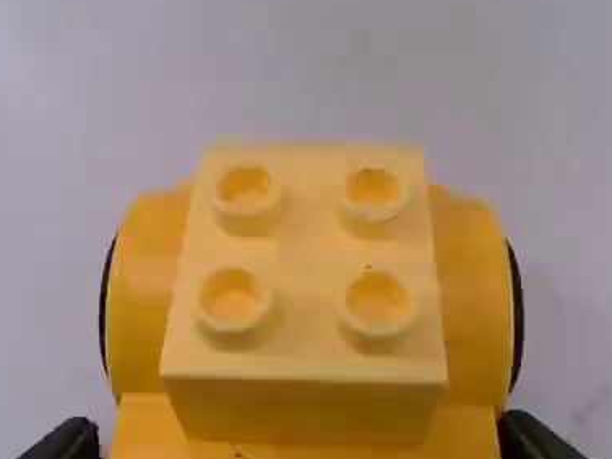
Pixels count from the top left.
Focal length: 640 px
### Could you estimate how far the small yellow block located at <302, 336> is from the camera?
(A) 73mm
(B) 9mm
(C) 36mm
(D) 17mm
A

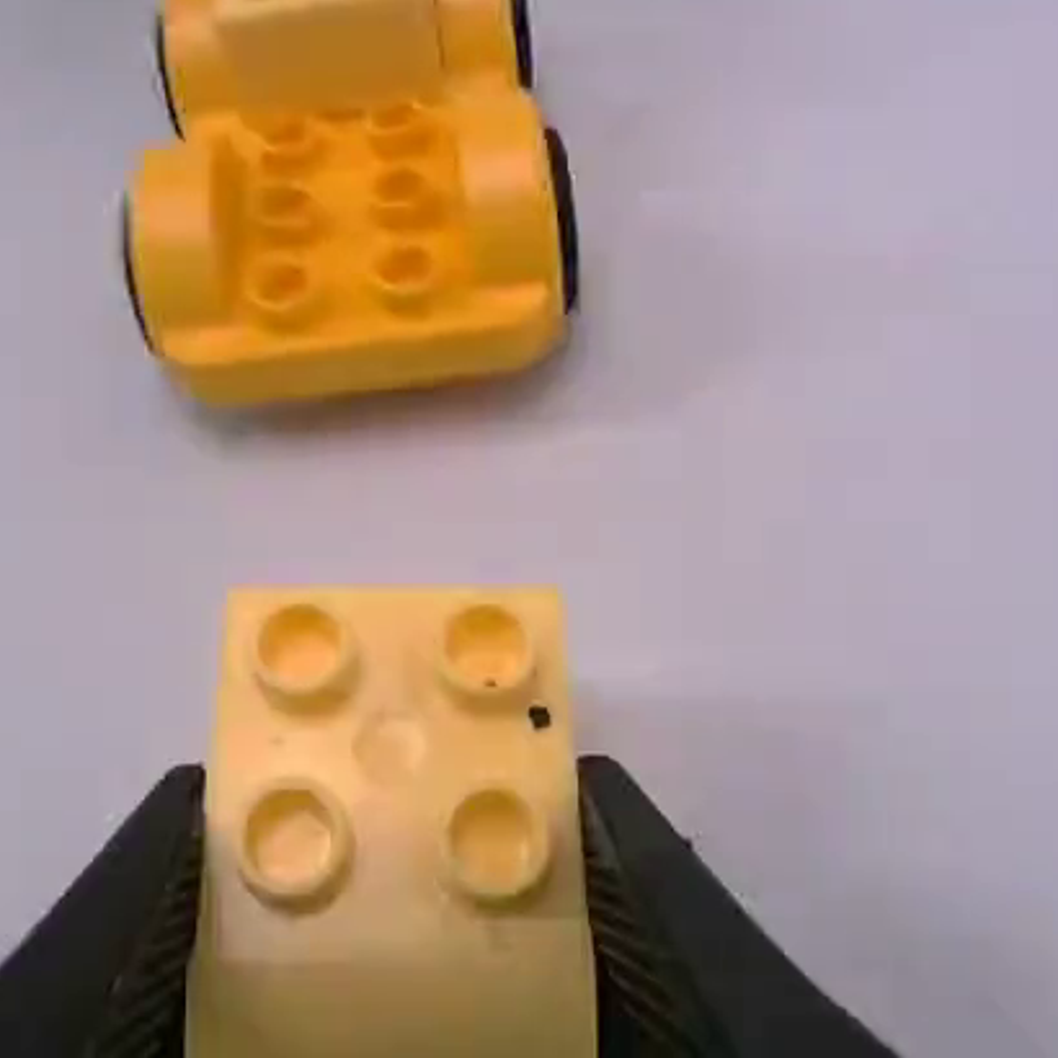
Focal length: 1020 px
### Could you estimate how far the yellow block located at <336, 251> is from the camera?
(A) 139mm
(B) 197mm
A

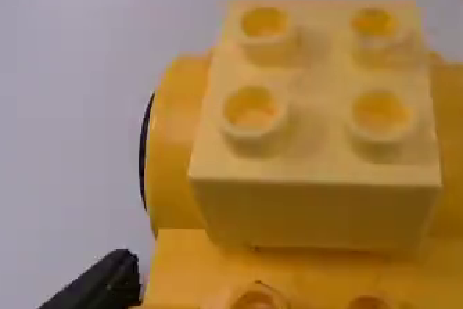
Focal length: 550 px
### Could you estimate how far the small yellow block located at <315, 150> is from the camera?
(A) 45mm
(B) 71mm
B

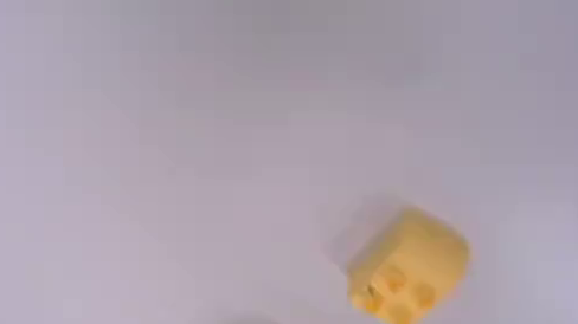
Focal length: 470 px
### Could you estimate how far the small yellow block located at <416, 263> is from the camera?
(A) 449mm
(B) 191mm
(C) 293mm
(D) 690mm
B

